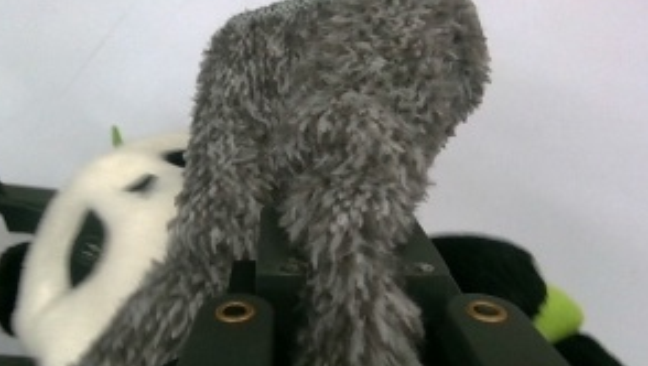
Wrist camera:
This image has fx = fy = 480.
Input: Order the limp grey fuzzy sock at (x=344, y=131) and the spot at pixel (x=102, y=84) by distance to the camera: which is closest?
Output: The limp grey fuzzy sock at (x=344, y=131).
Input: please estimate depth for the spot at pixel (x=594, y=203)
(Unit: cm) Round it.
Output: 23 cm.
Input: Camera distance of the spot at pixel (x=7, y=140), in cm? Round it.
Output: 29 cm.
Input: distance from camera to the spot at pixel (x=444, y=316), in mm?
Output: 73 mm.
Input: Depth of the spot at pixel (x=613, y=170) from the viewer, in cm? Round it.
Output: 23 cm.
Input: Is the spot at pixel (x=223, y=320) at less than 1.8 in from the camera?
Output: No.
